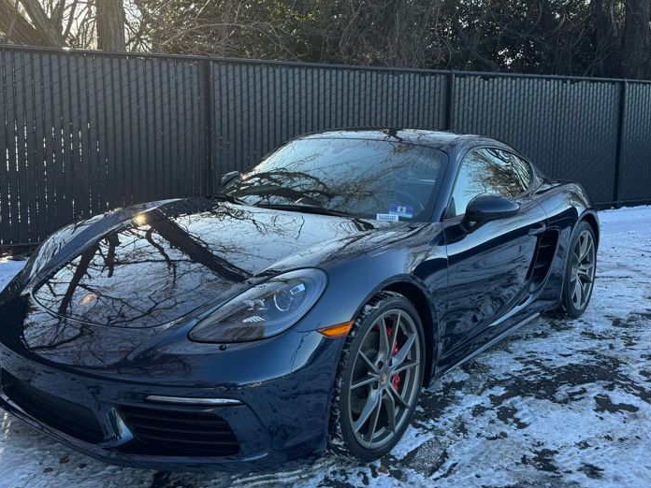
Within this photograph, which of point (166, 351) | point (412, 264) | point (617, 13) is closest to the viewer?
point (166, 351)

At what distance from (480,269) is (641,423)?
1033mm

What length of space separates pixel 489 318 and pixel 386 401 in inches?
39.4

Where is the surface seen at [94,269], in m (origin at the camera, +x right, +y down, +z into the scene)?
(-1.05, 0.12, 2.96)

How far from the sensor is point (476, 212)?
131 inches

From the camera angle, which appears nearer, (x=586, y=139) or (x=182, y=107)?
(x=182, y=107)

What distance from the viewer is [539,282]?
13.7ft

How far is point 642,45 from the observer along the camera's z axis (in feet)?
49.1

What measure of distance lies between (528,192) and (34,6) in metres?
7.49

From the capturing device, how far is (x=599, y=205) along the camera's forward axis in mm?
10980

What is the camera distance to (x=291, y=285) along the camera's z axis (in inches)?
100

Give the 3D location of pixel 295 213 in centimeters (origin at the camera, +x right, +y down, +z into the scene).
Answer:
(-16, -16, 342)

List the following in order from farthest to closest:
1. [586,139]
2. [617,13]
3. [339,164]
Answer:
[617,13] > [586,139] > [339,164]

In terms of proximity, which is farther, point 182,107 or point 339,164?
point 182,107

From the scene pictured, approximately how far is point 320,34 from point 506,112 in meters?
4.73

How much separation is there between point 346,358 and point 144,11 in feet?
30.8

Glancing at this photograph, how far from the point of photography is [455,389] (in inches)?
140

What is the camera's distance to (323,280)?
8.43ft

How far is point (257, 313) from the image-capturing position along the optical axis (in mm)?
2437

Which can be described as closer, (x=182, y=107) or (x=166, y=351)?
(x=166, y=351)

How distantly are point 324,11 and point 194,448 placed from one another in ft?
38.0

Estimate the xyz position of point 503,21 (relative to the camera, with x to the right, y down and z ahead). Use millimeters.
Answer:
(4211, -5278, 15330)

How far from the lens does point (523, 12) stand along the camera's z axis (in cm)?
1537
